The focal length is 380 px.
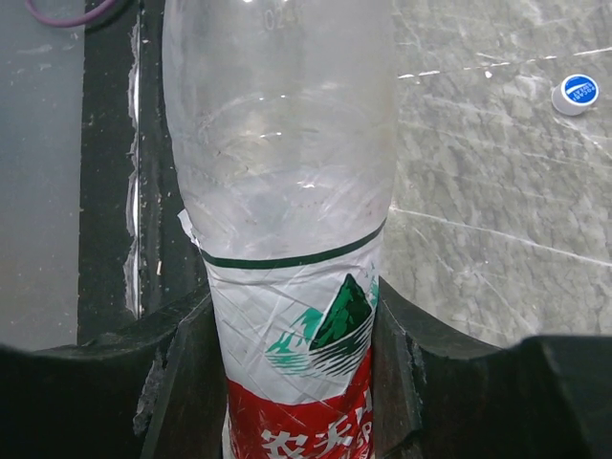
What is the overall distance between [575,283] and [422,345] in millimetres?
284

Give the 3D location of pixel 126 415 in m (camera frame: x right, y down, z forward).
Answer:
(-0.030, 0.030, 0.059)

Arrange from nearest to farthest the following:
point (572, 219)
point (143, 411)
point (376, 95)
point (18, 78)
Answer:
point (143, 411) → point (376, 95) → point (572, 219) → point (18, 78)

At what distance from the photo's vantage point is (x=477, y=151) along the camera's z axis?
1.034 feet

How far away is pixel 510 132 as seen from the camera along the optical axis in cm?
31.6

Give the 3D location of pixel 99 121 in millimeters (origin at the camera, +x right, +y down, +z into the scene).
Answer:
(-198, -99, 347)

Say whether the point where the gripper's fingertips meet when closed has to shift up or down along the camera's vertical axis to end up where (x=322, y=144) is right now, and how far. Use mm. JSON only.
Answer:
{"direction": "up", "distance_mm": 35}

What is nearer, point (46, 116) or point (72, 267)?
point (72, 267)

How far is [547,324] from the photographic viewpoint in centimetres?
28.3

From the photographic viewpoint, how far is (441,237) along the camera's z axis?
303mm

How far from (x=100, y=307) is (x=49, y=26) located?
29.2 cm

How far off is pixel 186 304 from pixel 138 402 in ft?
0.141

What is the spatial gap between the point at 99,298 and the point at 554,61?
441mm

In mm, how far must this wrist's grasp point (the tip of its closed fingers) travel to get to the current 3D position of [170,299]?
201

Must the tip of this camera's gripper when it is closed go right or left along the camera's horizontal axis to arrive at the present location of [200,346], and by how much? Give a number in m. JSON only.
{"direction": "left", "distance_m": 0.022}

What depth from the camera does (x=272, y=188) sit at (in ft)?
0.249

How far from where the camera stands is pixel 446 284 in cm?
29.5

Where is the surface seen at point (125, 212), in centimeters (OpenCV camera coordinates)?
(-16.3, -1.3, 32.6)

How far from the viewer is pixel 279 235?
77 millimetres

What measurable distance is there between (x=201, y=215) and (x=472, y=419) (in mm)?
63

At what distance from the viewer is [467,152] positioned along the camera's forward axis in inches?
12.43

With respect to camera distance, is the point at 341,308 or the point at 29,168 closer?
the point at 341,308

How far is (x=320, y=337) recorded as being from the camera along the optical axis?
0.087m

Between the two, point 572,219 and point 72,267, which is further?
point 72,267

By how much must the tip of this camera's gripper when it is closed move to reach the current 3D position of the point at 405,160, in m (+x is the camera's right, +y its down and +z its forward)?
(0.084, -0.076, 0.170)

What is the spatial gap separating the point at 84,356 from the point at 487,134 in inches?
13.09

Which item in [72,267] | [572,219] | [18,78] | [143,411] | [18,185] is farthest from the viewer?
[18,78]
